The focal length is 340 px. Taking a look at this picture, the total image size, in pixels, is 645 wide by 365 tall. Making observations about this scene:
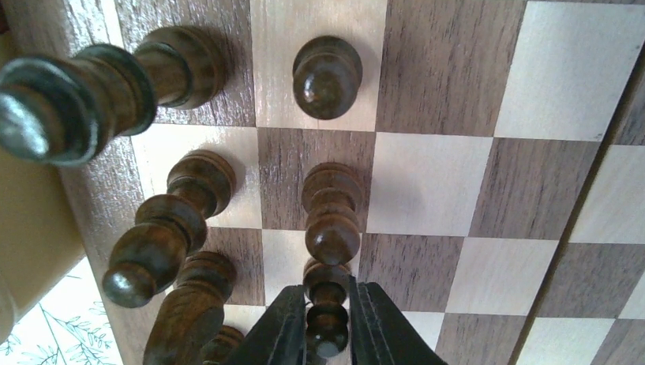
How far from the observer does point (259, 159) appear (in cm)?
9.0

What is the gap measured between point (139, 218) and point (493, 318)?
112 millimetres

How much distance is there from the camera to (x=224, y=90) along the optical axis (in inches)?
3.23

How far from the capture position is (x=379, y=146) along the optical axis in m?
0.087

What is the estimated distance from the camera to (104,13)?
75 mm

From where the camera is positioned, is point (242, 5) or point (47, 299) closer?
point (242, 5)

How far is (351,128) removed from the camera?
0.279ft

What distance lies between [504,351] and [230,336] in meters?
0.097

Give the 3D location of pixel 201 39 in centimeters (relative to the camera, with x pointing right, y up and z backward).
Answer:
(-2.6, 3.1, -7.2)

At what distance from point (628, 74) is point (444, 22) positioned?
46 mm

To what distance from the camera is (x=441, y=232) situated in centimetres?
9.8

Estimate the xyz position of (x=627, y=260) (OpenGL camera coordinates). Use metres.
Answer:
(0.093, -0.024, -0.101)

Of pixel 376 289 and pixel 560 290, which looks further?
pixel 560 290

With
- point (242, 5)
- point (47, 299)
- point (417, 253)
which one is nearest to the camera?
point (242, 5)

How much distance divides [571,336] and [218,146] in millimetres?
134

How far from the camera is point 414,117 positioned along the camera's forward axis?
0.083m

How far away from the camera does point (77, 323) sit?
15.3 cm
